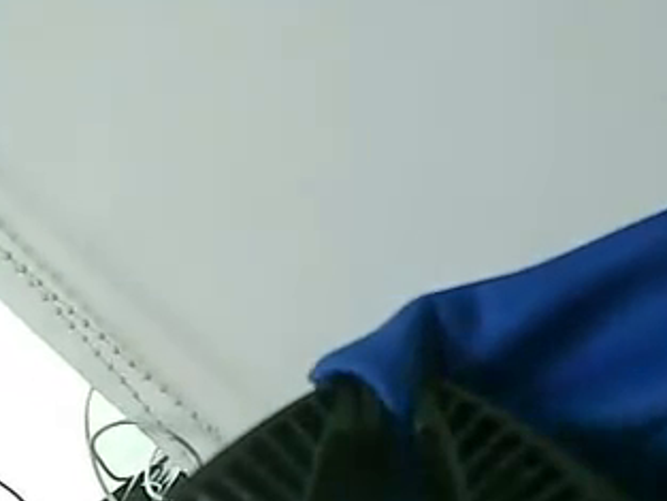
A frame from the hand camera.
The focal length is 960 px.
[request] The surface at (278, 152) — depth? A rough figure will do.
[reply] The distance from the camera to the surface at (278, 152) is 0.62 m.
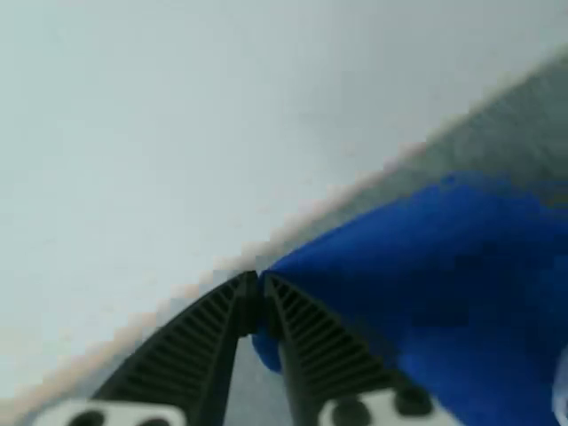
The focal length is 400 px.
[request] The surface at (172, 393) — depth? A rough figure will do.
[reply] The distance from the camera to the surface at (172, 393) is 0.08 m.
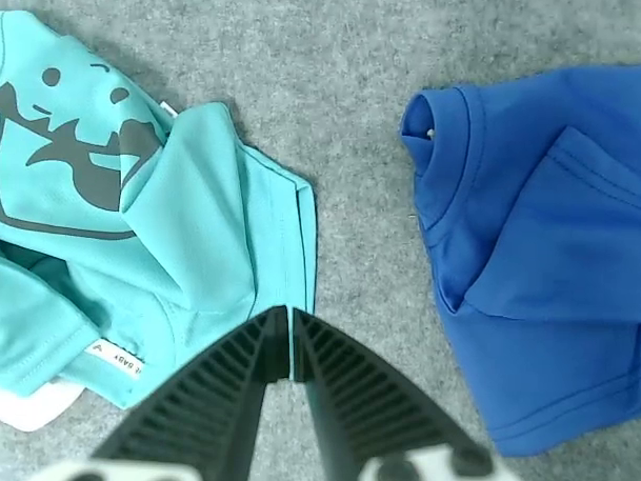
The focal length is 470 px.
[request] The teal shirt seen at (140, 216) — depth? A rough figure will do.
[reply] The distance from the camera to the teal shirt seen at (140, 216) is 0.22 m.
